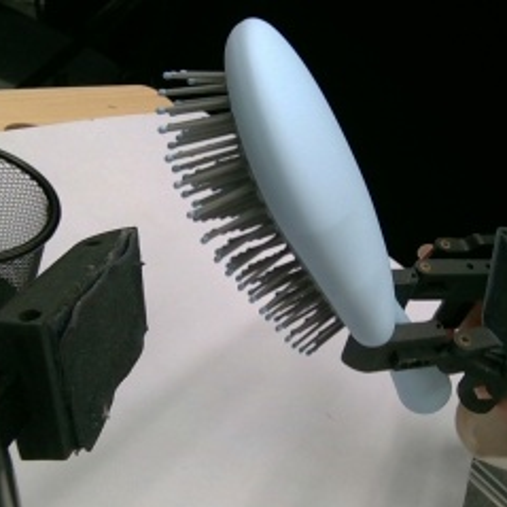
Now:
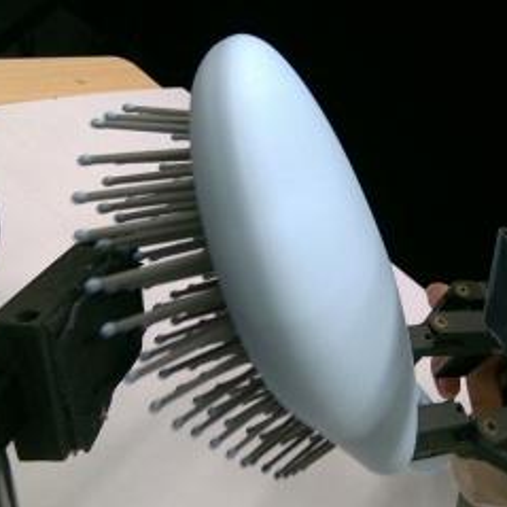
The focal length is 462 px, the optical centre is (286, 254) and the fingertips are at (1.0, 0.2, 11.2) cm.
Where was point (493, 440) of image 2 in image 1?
[466, 350]
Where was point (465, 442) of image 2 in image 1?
[444, 354]
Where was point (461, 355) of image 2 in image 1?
[447, 300]
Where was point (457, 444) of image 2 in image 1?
[437, 355]
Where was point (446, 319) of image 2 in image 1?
[430, 264]
